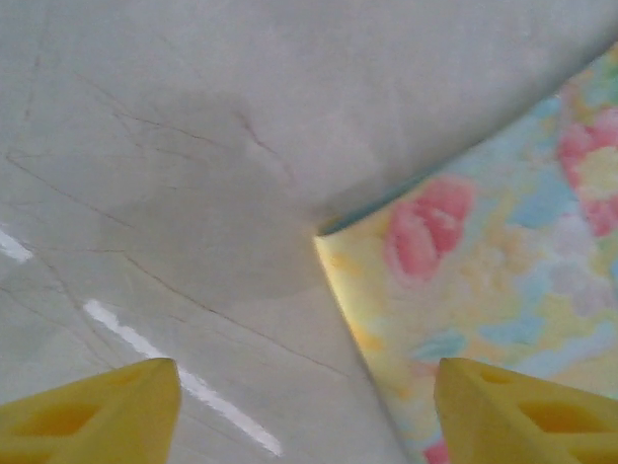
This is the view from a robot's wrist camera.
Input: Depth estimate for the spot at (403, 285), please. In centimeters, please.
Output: 13.9 cm
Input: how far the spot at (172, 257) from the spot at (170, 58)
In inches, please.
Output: 2.2 in
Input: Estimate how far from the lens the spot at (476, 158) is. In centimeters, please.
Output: 14.0 cm
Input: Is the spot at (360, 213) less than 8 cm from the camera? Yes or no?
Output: no
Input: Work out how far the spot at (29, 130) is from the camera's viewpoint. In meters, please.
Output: 0.102 m
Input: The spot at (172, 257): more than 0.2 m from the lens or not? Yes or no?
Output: no
